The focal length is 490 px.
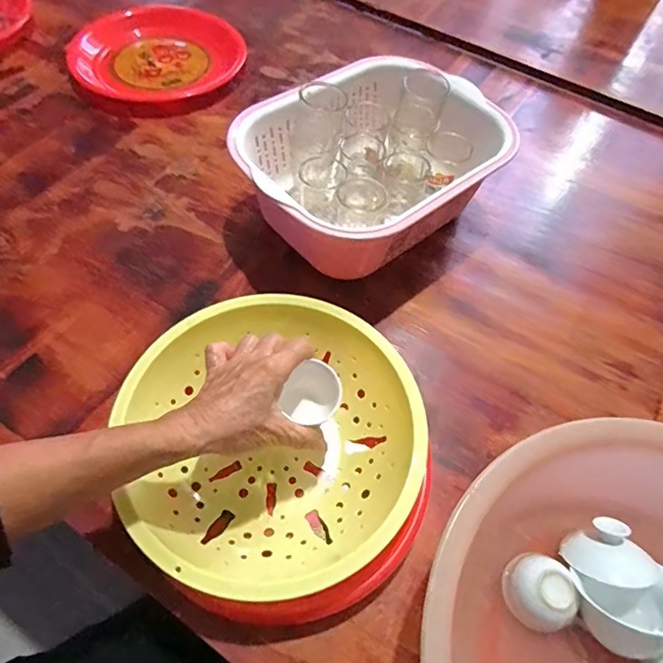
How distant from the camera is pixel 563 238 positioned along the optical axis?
2.070 ft

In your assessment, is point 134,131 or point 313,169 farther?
point 134,131

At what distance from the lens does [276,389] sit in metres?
0.38

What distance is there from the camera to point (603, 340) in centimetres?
54.6

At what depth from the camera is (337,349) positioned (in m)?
0.49

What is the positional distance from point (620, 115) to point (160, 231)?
2.341 feet

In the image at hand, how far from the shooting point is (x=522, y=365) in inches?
20.92

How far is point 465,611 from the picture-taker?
0.39m

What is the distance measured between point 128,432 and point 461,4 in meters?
0.96

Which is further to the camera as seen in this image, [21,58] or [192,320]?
[21,58]

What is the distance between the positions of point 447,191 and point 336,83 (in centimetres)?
23.6

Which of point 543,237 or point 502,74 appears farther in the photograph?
point 502,74

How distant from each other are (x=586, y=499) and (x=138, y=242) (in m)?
0.54

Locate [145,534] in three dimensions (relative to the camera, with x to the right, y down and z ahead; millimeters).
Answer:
(-135, 148, 359)

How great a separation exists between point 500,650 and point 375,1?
1003 millimetres

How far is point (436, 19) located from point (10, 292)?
822mm

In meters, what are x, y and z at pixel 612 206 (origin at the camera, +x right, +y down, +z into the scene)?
(0.381, -0.170, 0.668)

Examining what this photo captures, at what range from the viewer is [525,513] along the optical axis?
1.353 ft

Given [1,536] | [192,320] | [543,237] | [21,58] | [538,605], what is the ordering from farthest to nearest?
[21,58], [543,237], [192,320], [538,605], [1,536]

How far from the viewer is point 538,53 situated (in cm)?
86.0

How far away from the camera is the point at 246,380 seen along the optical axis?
367mm

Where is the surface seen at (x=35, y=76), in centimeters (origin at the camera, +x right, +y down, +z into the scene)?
(-45.1, -38.8, 75.1)

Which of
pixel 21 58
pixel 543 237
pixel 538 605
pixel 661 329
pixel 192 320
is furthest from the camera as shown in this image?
pixel 21 58
